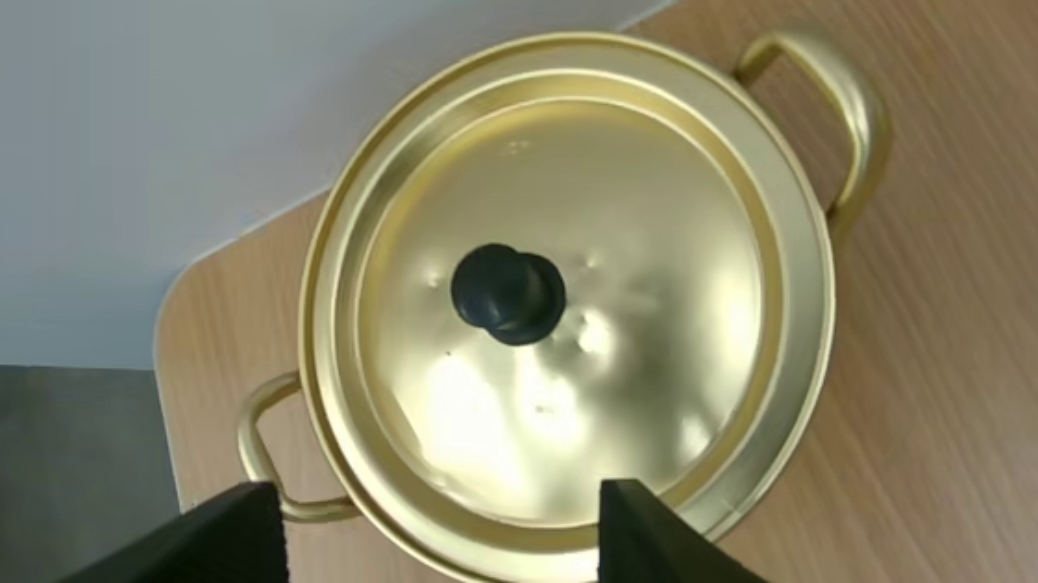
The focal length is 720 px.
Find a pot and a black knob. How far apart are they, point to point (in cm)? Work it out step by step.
Pot: pixel (803, 376), depth ≈ 18.6 cm
Black knob: pixel (507, 293), depth ≈ 19.4 cm
Gap in the image plane ≈ 8.0 cm
Depth gap = 19.4 - 18.6 = 0.8 cm
Straight-line distance = √(gap in the image plane² + depth gap²) = √(8.0² + 0.8²) = 8.0 cm
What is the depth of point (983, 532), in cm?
22.8
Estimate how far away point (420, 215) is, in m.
0.243
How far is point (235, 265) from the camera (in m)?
0.370
